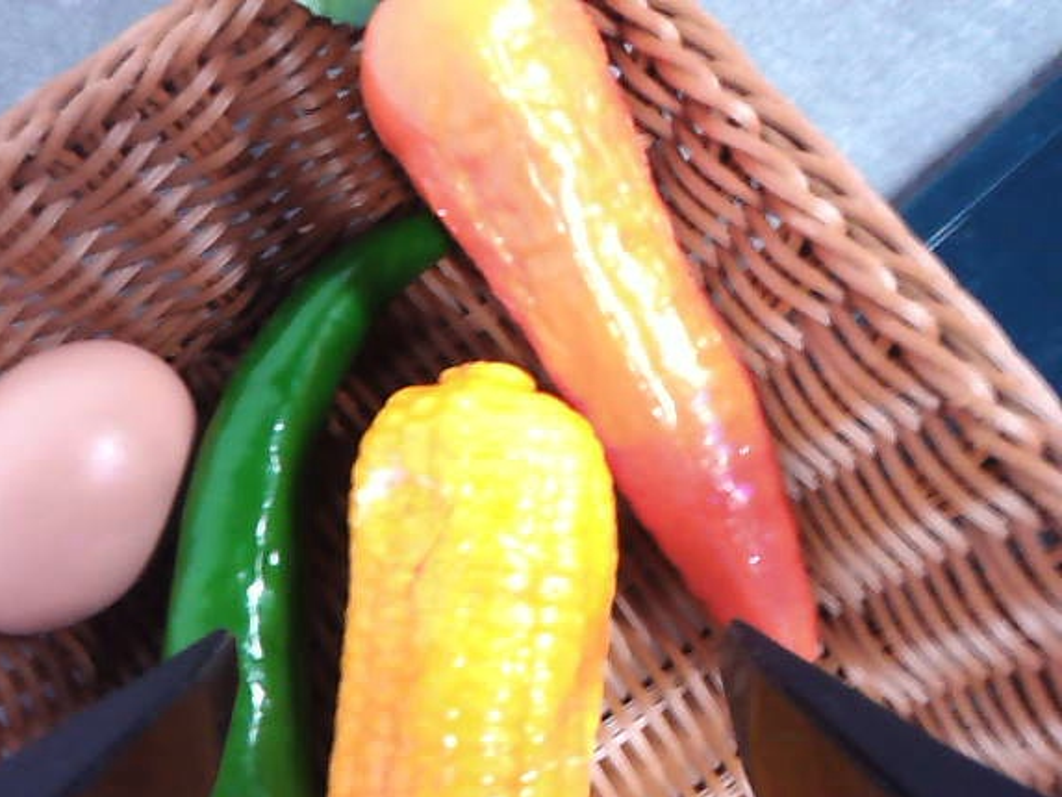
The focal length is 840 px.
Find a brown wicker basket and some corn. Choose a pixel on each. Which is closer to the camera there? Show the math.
Brown wicker basket: pixel (145, 204), depth: about 17.2 cm
Corn: pixel (482, 527), depth: about 13.3 cm
Compare the depths: 13.3 < 17.2
Closer: corn
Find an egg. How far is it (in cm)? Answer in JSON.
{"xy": [50, 495], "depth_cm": 15.7}
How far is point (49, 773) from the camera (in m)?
0.082
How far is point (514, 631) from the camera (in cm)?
13.2
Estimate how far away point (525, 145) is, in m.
0.139
